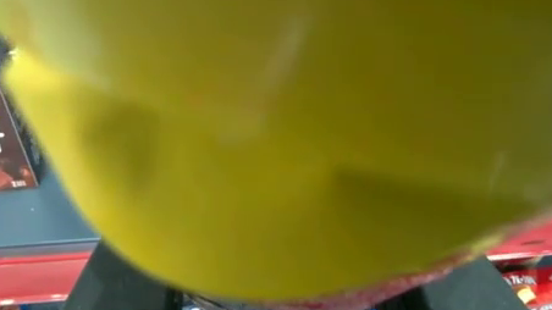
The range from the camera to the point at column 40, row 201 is 0.327 m.
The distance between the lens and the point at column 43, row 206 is 0.324 m.
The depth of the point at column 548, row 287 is 0.700 m.
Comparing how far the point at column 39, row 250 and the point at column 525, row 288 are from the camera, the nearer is the point at column 39, row 250.
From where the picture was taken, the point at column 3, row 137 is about 0.293 m away.
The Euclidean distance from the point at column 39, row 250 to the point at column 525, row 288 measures 0.722 m.
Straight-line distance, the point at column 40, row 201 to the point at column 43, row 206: 0.006 m.
